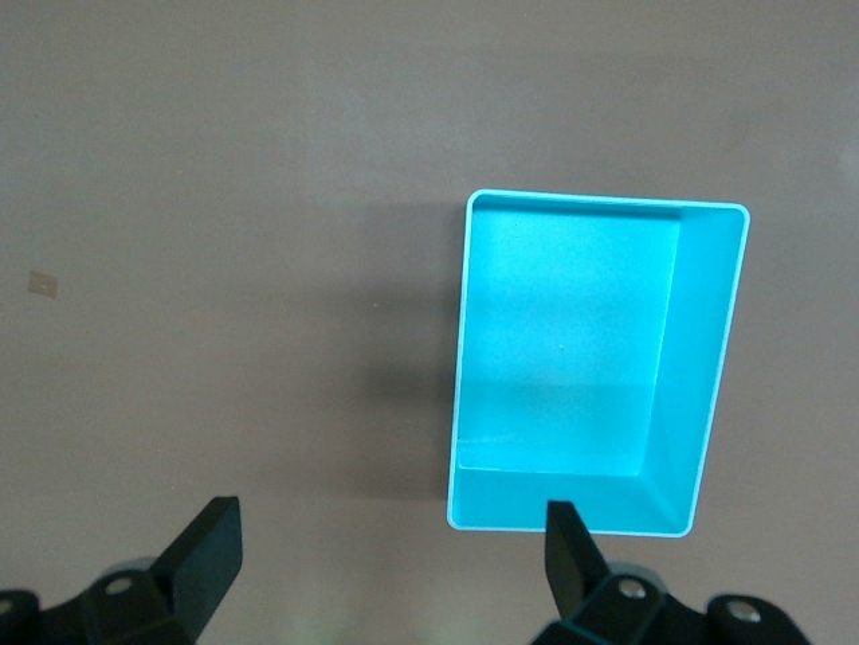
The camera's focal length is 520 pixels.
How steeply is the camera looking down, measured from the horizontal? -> 77 degrees
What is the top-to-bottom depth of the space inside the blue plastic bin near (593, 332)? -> 10 centimeters
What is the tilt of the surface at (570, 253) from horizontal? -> 1 degree
